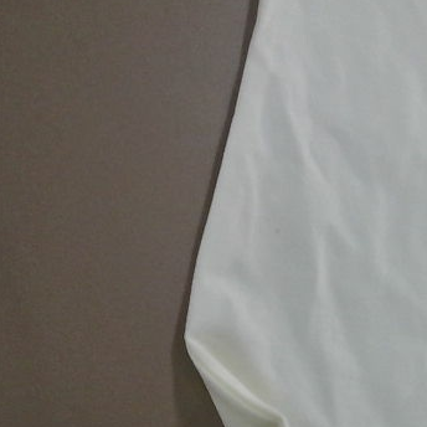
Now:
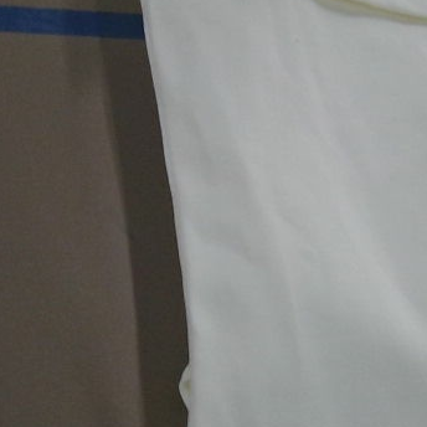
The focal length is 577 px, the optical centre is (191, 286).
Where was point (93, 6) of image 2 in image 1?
out of view
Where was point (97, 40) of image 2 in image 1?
out of view
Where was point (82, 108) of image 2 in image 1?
out of view
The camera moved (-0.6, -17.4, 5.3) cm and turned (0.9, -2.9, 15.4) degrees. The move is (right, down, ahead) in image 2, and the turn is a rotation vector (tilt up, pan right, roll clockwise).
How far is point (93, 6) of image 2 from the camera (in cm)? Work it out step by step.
In image 1: out of view, so can't triangulate
Depth ~ 19.8 cm
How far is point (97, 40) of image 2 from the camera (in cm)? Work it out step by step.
In image 1: out of view, so can't triangulate
Depth ~ 19.4 cm
